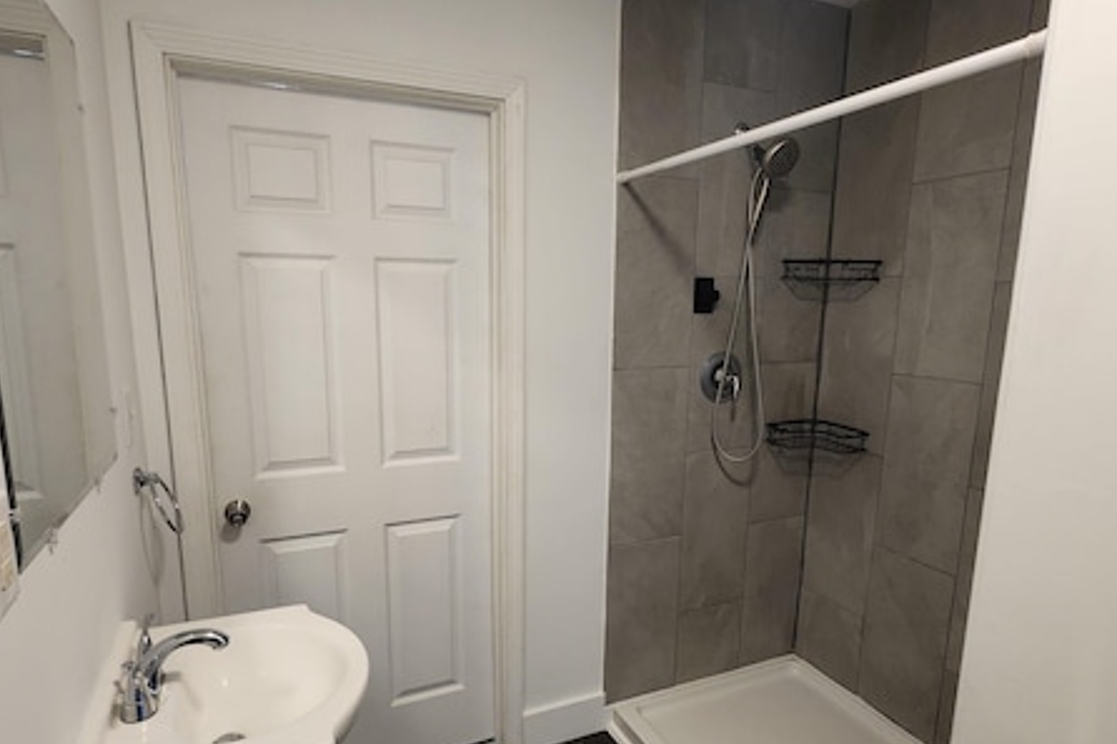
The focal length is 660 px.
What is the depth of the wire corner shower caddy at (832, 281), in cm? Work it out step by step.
Edge pixels: (780, 278), (882, 278)
Real span ≈ 33.7 cm
Span in pixels = 882 − 780 = 102 px
Distance from the camera = focal length × real span / span in pixels = 660 × 33.7 / 102 = 218.1 cm
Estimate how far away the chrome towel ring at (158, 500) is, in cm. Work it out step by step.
Edge pixels: (133, 470), (183, 525)
Real span ≈ 17.2 cm
Span in pixels = √((183 − 133)² + (525 − 470)²) = 74 px
Distance from the camera = focal length × real span / span in pixels = 660 × 17.2 / 74 = 153.4 cm
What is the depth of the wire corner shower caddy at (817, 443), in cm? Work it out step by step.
Edge pixels: (764, 440), (869, 440)
Real span ≈ 36.3 cm
Span in pixels = 869 − 764 = 105 px
Distance from the camera = focal length × real span / span in pixels = 660 × 36.3 / 105 = 228.2 cm
